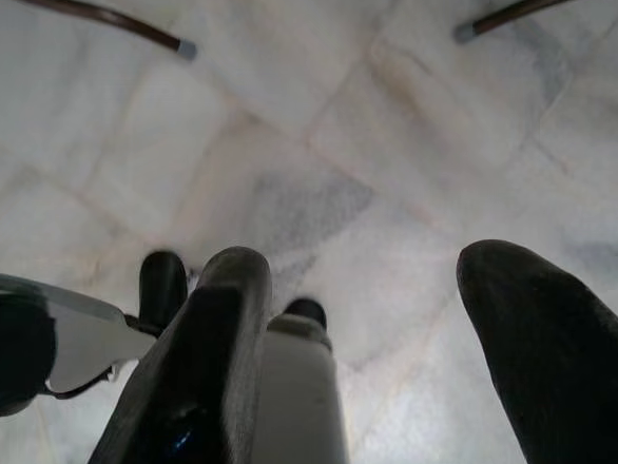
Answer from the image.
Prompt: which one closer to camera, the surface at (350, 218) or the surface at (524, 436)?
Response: The surface at (524, 436).

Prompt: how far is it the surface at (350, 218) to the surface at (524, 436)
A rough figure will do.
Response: ~23 inches.

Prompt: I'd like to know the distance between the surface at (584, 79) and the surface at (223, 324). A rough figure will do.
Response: ~31 inches.

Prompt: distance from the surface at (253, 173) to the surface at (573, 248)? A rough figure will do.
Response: ~20 inches.

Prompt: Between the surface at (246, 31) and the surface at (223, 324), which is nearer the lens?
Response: The surface at (223, 324).

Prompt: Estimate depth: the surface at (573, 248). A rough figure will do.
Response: ~25 inches.

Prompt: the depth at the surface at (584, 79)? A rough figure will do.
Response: ~26 inches.

